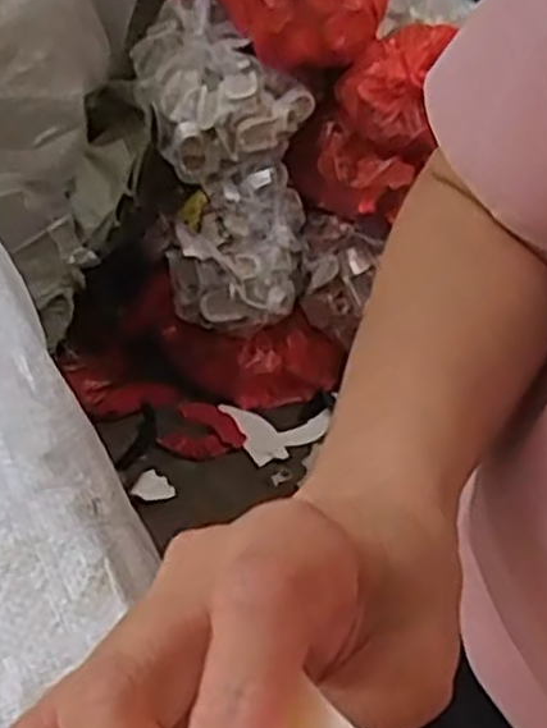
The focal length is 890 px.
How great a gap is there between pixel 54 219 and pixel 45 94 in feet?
0.454

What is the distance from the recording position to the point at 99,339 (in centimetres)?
126.9

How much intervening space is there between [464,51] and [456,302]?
0.099 meters

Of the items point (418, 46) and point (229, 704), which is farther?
point (418, 46)

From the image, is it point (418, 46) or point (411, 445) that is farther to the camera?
point (418, 46)

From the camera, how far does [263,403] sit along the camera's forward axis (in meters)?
1.277

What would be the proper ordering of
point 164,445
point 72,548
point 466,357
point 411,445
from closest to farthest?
point 411,445
point 466,357
point 72,548
point 164,445

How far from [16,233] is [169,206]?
0.282 metres

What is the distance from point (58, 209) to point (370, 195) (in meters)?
0.389

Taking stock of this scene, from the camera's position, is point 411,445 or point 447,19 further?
point 447,19

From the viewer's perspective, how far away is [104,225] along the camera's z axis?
116.5cm

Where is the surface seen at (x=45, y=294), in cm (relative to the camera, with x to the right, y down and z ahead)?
(-26.6, -7.9, 107.2)

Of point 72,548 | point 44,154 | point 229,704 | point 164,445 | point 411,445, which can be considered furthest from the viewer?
point 164,445

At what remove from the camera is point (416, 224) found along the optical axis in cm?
35.2

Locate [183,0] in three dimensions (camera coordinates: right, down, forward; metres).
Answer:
(-0.117, -0.483, 1.234)

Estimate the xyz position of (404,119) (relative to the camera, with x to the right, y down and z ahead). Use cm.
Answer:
(16.2, -30.0, 111.5)

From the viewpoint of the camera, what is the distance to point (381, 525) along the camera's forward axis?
0.203 metres

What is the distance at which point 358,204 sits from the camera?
1176mm

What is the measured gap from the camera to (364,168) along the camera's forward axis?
3.789 feet

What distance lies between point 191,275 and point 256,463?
267 mm

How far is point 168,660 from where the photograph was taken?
16.6 cm

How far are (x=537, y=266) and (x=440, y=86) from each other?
0.272 feet

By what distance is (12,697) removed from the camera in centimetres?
28.8
